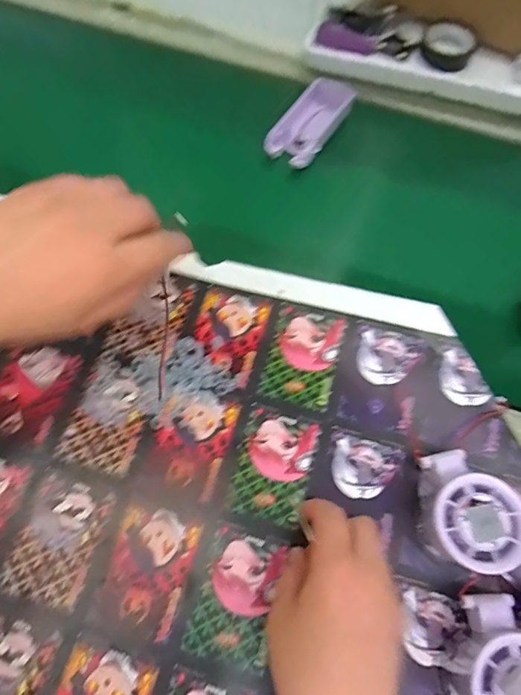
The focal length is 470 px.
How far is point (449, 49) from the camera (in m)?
0.52
